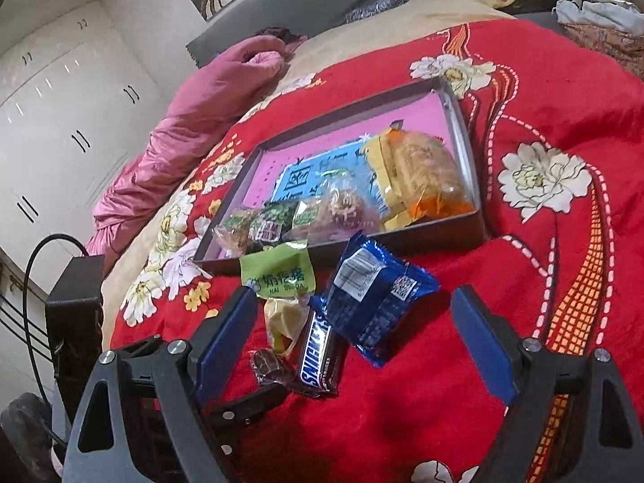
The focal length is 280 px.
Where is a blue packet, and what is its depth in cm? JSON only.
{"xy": [373, 287], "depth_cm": 15.8}
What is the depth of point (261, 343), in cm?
20.7
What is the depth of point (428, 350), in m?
0.145
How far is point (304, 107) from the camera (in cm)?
51.8
